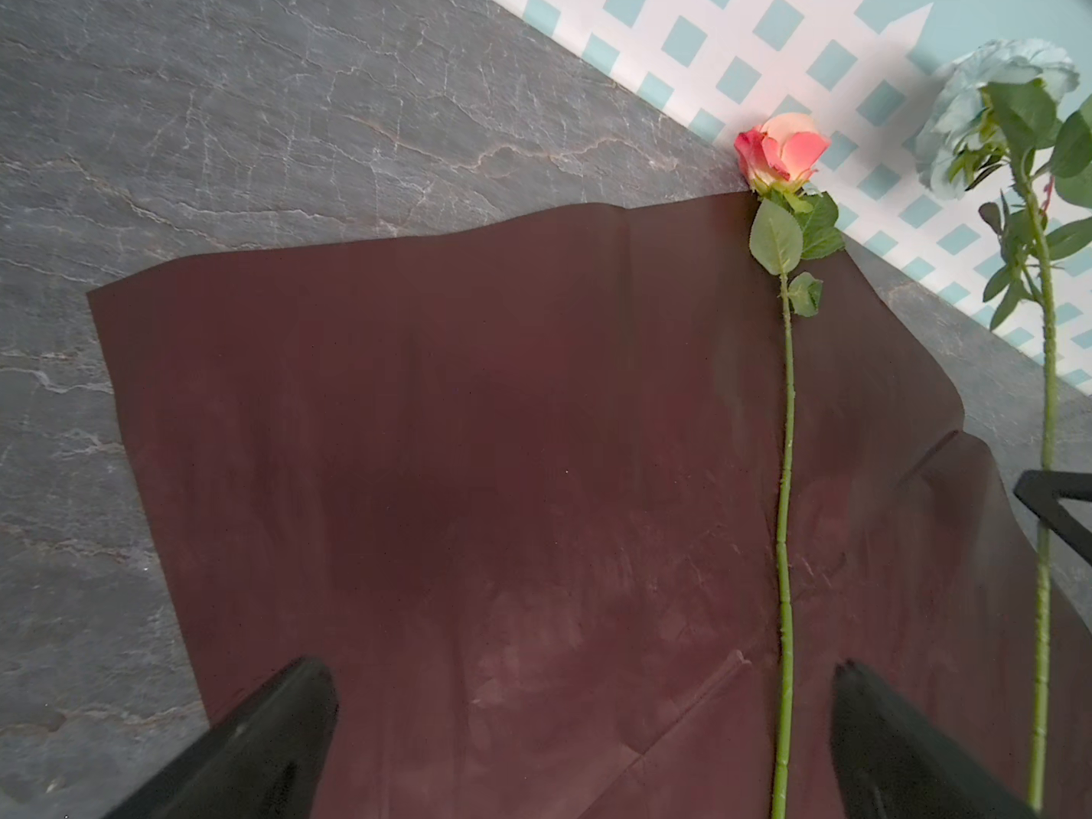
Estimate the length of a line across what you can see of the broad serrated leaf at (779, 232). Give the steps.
Physical size ≈ 4.8 cm
Endpoints: (765, 269), (788, 211)
Apparent size = √((788 − 765)² + (269 − 211)²) = 62 px
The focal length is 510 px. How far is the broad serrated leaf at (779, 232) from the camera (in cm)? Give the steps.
Distance = focal length × physical size ÷ apparent size = 510 × 4.8 ÷ 62 = 39.5 cm
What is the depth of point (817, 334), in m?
0.426
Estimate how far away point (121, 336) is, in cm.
20.9
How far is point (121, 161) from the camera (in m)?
0.237
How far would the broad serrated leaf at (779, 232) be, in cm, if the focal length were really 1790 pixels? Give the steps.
Distance = focal length × physical size ÷ apparent size = 1790 × 4.8 ÷ 62 = 138.6 cm
